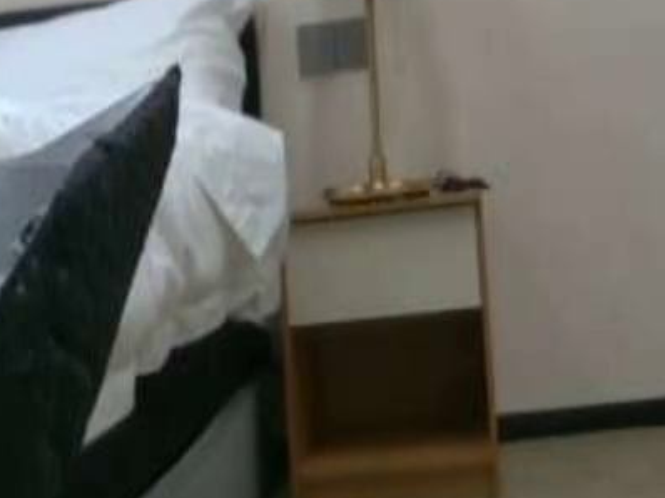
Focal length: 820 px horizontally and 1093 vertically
What is the distance between the camera and point [309, 177], in meters? Format: JSON

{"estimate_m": 1.95}

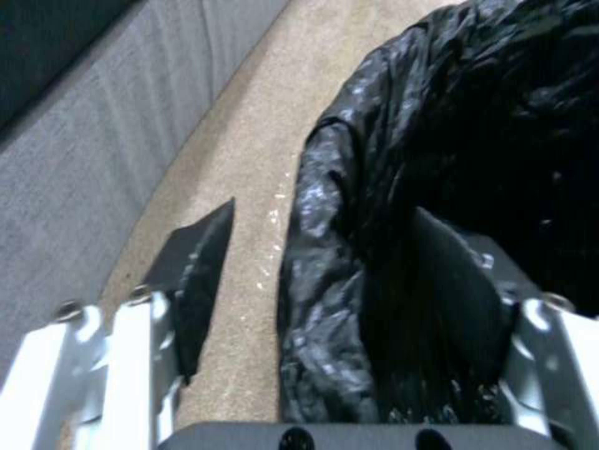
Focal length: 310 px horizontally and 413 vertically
What is the distance between the camera and point [261, 193], in meters? Format: JSON

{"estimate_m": 0.47}

